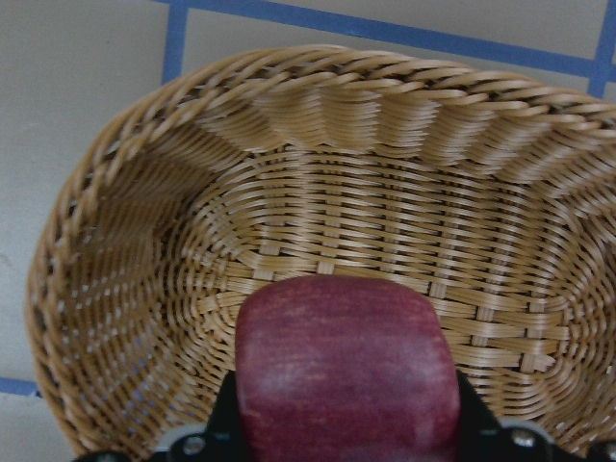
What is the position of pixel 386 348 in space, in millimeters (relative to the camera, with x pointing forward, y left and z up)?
(147, -25, -39)

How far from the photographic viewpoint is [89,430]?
0.21 metres

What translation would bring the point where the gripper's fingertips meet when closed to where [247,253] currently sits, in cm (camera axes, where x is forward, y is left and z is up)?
(8.8, 4.6, 4.5)

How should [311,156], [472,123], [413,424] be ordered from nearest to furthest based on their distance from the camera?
[413,424] < [472,123] < [311,156]

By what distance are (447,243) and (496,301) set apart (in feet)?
0.14

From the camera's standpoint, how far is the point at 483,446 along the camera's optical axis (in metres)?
0.12

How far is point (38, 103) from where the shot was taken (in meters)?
0.25

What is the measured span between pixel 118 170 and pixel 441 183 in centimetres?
16.3

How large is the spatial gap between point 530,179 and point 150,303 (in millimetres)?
218

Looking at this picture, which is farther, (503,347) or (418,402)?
(503,347)

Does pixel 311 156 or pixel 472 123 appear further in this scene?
pixel 311 156

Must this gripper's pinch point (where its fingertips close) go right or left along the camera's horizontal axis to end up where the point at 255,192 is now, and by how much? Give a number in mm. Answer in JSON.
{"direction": "left", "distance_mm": 41}

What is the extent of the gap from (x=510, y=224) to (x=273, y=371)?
16.9 cm

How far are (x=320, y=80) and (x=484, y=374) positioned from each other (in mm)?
190

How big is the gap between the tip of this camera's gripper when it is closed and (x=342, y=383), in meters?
0.02

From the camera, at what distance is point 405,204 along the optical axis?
0.24m

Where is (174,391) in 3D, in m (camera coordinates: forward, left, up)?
(0.251, 0.076, -0.090)

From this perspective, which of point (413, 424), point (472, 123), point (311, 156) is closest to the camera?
point (413, 424)

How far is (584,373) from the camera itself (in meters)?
0.26

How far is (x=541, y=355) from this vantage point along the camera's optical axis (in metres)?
0.26

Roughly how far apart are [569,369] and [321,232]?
0.17m

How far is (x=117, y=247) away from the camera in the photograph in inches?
8.67

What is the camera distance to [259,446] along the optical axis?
0.13 meters

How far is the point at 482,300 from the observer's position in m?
0.25

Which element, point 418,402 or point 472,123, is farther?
point 472,123

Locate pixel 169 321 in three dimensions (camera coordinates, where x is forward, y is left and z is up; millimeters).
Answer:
(257, 80, -52)

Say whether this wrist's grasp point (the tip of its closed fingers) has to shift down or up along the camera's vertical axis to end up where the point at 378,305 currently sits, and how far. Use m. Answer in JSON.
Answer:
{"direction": "up", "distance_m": 0.032}
